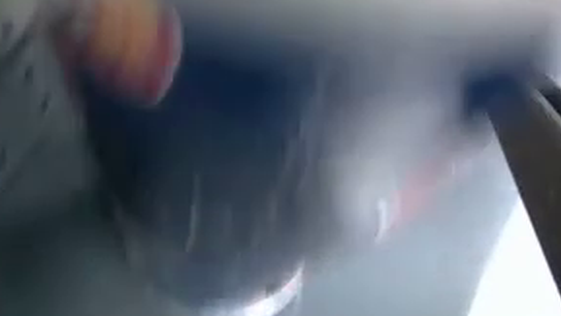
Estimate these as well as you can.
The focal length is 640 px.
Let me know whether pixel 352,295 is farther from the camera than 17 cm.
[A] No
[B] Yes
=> [B] Yes
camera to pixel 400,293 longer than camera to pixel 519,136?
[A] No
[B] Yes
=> [B] Yes
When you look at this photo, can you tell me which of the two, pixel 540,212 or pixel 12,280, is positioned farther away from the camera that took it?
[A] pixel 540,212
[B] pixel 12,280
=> [B] pixel 12,280
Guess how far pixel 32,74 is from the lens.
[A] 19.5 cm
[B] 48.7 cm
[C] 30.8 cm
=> [A] 19.5 cm
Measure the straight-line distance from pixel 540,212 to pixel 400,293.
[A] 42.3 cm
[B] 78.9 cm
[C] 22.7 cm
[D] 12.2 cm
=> [D] 12.2 cm
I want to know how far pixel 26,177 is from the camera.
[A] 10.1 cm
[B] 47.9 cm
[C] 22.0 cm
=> [C] 22.0 cm
